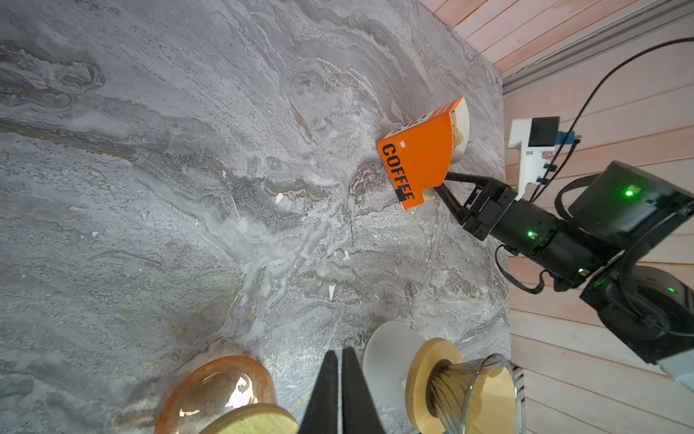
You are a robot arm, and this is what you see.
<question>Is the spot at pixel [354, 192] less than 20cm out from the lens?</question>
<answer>No.</answer>
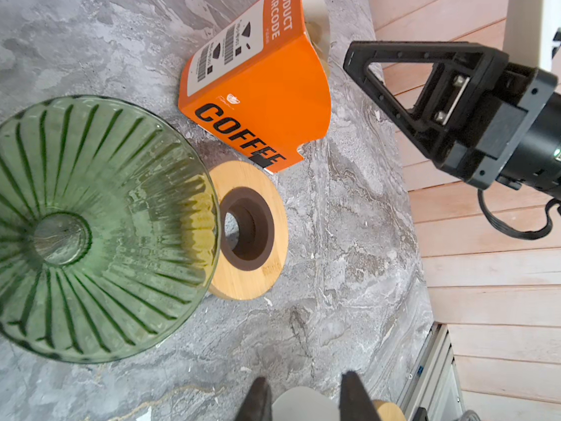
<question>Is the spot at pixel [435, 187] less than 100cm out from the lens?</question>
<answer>Yes.</answer>
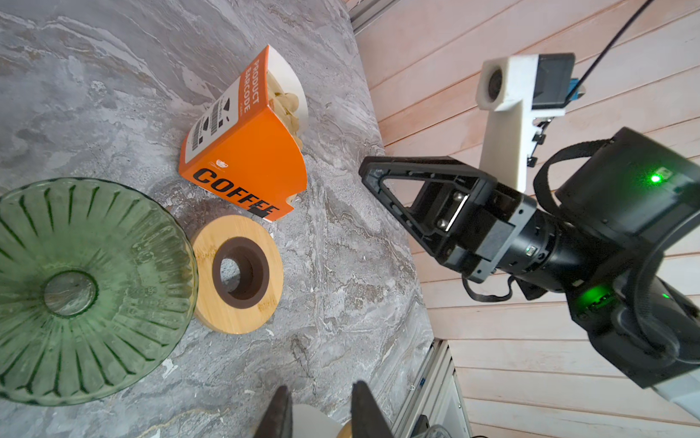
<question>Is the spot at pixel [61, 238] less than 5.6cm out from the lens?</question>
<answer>No.</answer>
